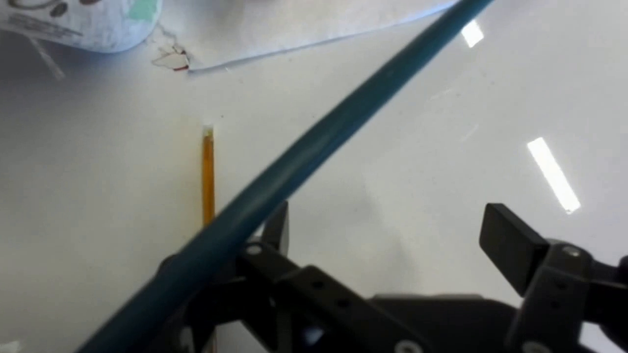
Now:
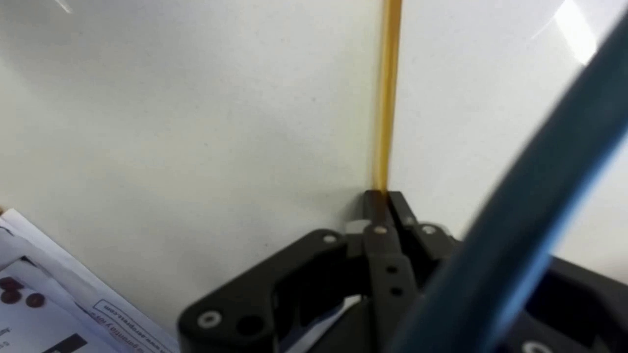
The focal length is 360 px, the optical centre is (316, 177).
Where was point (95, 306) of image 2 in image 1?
out of view
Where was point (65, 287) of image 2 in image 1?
out of view
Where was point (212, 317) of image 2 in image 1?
on the gripper
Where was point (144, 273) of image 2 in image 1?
out of view
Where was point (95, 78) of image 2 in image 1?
[5, 206]
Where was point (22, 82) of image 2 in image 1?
out of view
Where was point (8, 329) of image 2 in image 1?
out of view
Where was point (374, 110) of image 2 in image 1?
hidden
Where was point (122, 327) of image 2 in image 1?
out of view
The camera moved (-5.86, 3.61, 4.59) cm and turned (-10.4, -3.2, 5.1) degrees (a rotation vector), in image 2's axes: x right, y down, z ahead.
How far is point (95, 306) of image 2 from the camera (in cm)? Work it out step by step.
Match in image 1: out of view, so can't triangulate
Estimated depth ≈ 17.7 cm
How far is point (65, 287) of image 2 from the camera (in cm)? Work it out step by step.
Match in image 1: out of view, so can't triangulate
Estimated depth ≈ 17.1 cm
